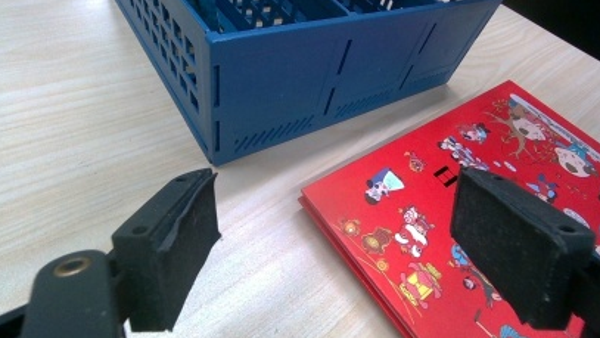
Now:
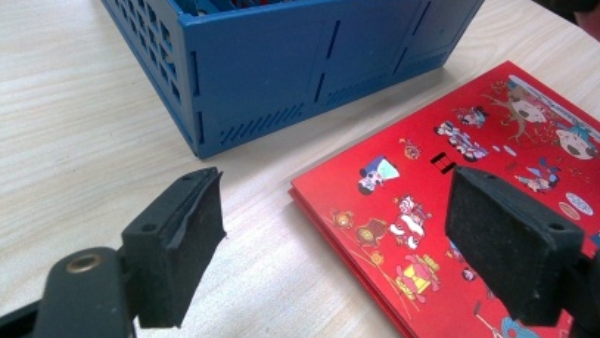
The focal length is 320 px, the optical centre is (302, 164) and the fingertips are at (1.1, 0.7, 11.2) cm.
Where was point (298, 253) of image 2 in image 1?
[306, 258]
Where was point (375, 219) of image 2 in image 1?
[381, 228]
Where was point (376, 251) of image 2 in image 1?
[382, 258]
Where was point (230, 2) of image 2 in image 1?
[246, 18]
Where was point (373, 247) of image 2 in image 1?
[379, 254]
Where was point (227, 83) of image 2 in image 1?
[245, 95]
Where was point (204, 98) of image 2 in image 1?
[223, 108]
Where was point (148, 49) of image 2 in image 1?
[168, 60]
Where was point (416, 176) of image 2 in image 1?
[420, 188]
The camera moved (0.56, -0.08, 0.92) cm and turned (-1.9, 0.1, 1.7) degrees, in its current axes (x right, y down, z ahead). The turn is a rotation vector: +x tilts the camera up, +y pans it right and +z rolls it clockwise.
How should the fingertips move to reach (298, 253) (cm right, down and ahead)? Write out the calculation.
In image 1: (306, 258)
Lens distortion: small
Corrected for the turn = (306, 258) rotated by (1.9, -0.1, -1.7) degrees = (308, 246)
Shift in x = 308 - 298 = 10 px
Pixels from centre = 308 - 302 = 6 px
Depth = (focal length · move right - pixels from centre · move ahead) / shift = (320 · 0.56 - 6 · 0.92) / 10 = (179.2 - 5.52) / 10 = 173.68 / 10 = 17.4 cm
Right of the camera = (x - centre x) · depth / focal length = (298 - 302) · 17.4 / 320 = -0.2 cm
Down from the camera = (y - centre y) · depth / focal length = (253 - 164) · 17.4 / 320 = 4.8 cm
From the fingertips = (right, down, depth) - fingertips = (-0.2, 4.8, 17.4) - (1.1, 0.7, 11.2) = (-1.3, 4.1, 6.2) cm
If I closed now, would that point be between the fingertips? no
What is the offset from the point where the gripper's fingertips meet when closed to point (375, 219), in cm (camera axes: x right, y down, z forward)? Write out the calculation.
In image 1: (381, 228)
Lens distortion: small
Corrected for the turn = (381, 228) rotated by (1.9, -0.1, -1.7) degrees = (382, 215)
Shift in x = 382 - 375 = 7 px, too small to triangulate
Depth ≈ 16.8 cm
Right of the camera = (x - centre x) · depth / focal length = (375 - 302) · 16.8 / 320 = 3.8 cm
Down from the camera = (y - centre y) · depth / focal length = (219 - 164) · 16.8 / 320 = 2.9 cm
From the fingertips = (right, down, depth) - fingertips = (3.8, 2.9, 16.8) - (1.1, 0.7, 11.2) = (2.7, 2.2, 5.6) cm
If I closed now, would that point be between the fingertips? no
